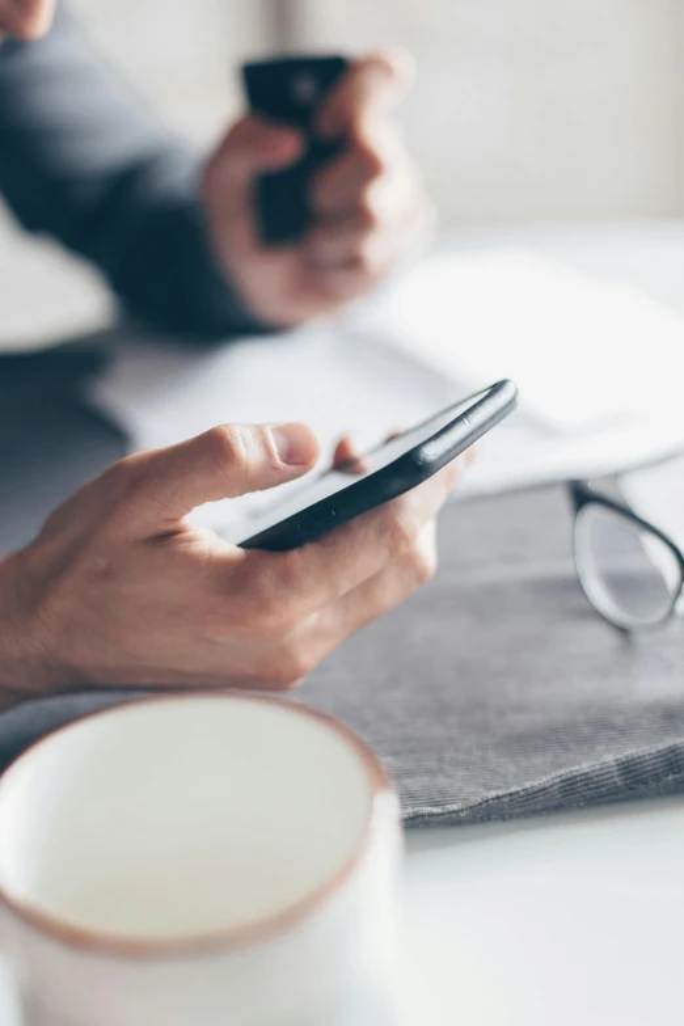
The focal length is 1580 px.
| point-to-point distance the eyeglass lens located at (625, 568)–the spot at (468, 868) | 17.8 cm |
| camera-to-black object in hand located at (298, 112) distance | 87.8 cm |
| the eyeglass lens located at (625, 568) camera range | 62.8 cm |
